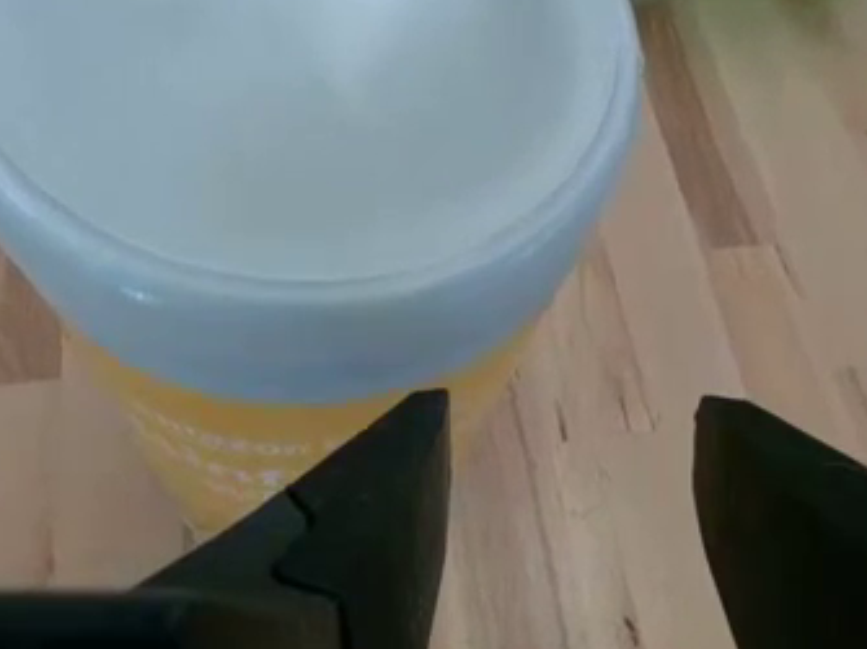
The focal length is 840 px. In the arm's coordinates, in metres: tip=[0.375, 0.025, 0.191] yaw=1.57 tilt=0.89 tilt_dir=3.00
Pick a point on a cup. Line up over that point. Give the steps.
Cup: pixel (280, 55)
Going straight down, the gripper lands at: (420, 626)
Error right in the image ≈ -0.044 m
Error up in the image ≈ 0.050 m
Image right, in the arm's axes = (cos(yaw), sin(yaw)) = (cos(1.57), sin(1.57)) = (0.001, 1.000)
Image up, in the arm's axes = (-sin(yaw), cos(yaw)) = (-1.000, 0.001)
Move = error right × image right + error up × image up = -0.044 × (0.001, 1.000) + 0.050 × (-1.000, 0.001) = (-0.050, -0.044) m
Target = tip + move = (0.375, 0.025) + (-0.050, -0.044) = (0.325, -0.019) m
Distance to move = √((-0.050)² + (-0.044)²) = 0.067 m
Already lined up (within 0.02 m)? 0.067 ≥ 0.02, so no
